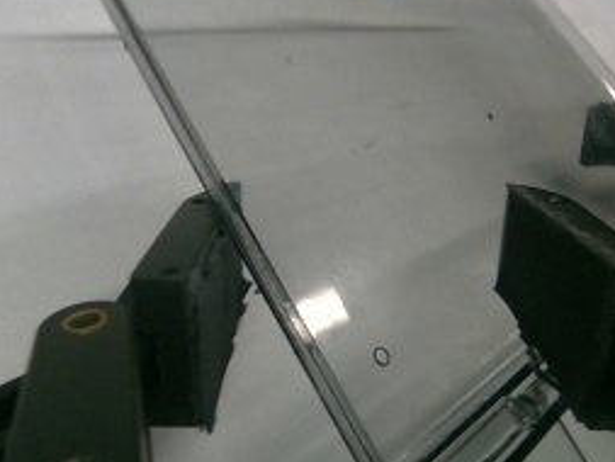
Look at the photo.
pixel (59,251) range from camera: 11 centimeters
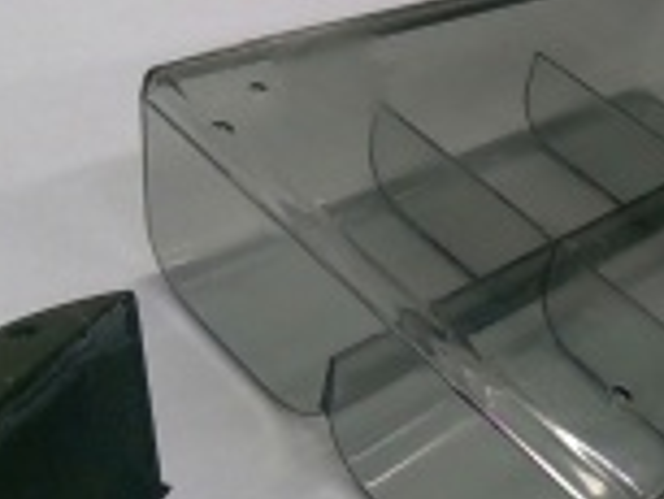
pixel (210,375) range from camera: 20 centimeters
